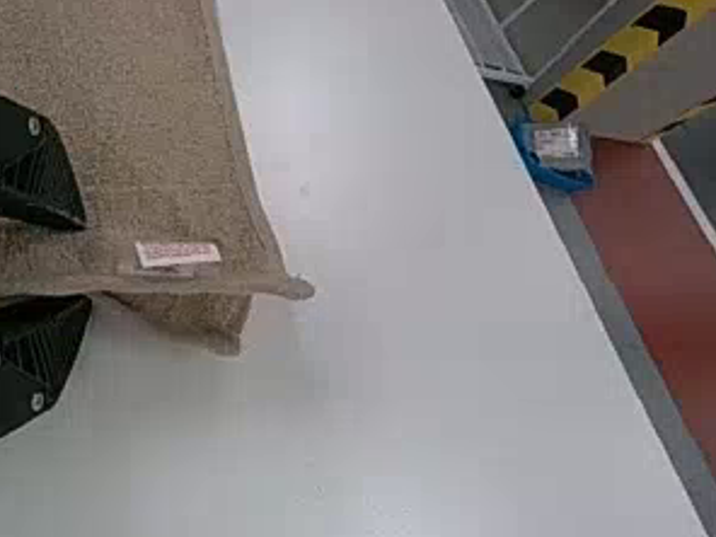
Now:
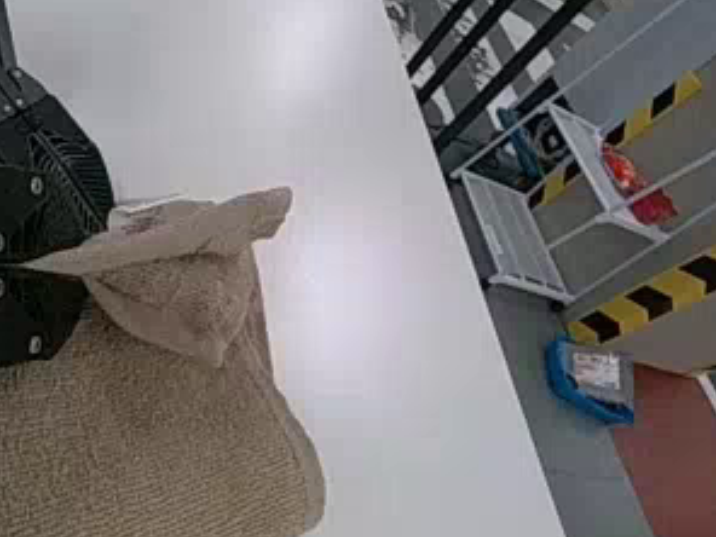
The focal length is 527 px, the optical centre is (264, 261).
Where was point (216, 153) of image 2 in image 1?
out of view
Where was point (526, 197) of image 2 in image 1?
out of view
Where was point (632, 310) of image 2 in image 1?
[589, 80]
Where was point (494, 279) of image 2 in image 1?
hidden
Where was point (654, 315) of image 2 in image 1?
[609, 80]
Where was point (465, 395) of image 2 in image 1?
[414, 38]
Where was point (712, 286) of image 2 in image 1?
[664, 36]
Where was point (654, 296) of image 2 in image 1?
[609, 59]
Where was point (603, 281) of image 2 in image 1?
[560, 55]
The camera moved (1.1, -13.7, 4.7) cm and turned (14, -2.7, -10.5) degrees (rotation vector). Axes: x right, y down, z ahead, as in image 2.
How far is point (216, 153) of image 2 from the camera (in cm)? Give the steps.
In image 1: out of view, so can't triangulate
Depth ≈ 39.7 cm
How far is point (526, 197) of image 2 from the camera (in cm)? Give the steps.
In image 1: out of view, so can't triangulate
Depth ≈ 232.1 cm
